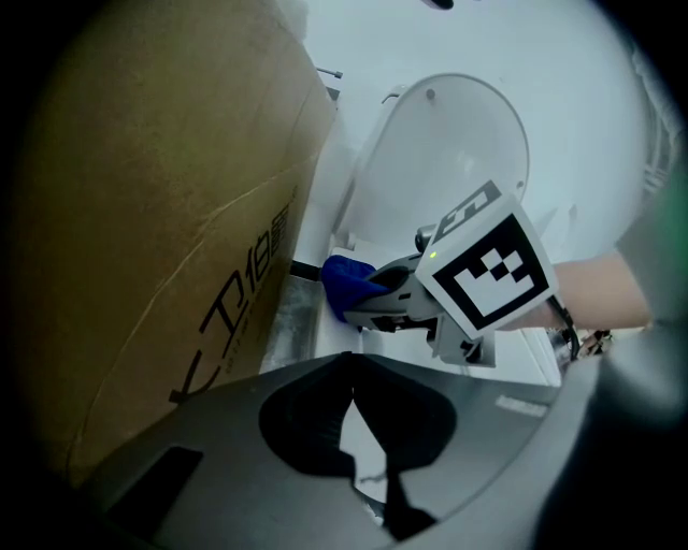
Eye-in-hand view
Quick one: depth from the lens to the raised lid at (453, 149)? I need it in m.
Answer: Depth: 0.212 m.
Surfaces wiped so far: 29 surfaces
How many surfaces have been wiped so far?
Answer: So far, 29 surfaces have been wiped.
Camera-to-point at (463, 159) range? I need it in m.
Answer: About 0.221 m from the camera.
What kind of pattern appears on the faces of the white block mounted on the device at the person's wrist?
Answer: Black-and-white square marker pattern
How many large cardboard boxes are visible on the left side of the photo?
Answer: One
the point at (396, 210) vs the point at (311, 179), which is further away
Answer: The point at (311, 179), I'd say.
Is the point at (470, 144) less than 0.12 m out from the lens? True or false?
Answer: False
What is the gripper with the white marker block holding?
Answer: A blue cloth
